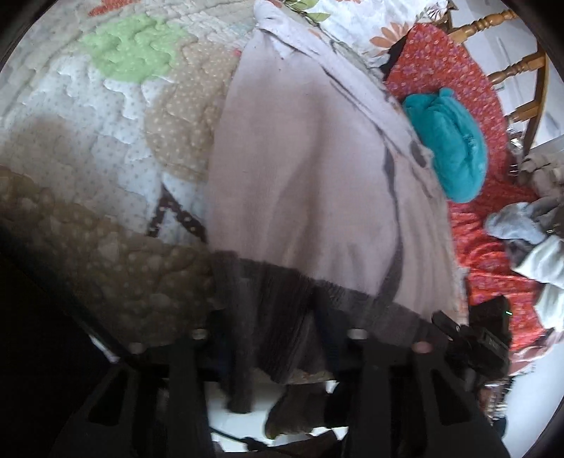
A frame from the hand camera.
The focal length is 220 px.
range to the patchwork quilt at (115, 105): 6.7 cm
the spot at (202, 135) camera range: 9.4 cm
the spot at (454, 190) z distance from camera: 51.4 cm
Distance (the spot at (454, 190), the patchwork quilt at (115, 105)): 78.5 cm
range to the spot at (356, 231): 15.7 cm
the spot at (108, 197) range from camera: 7.4 cm
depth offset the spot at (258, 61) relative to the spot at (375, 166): -7.4 cm
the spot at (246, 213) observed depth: 10.9 cm
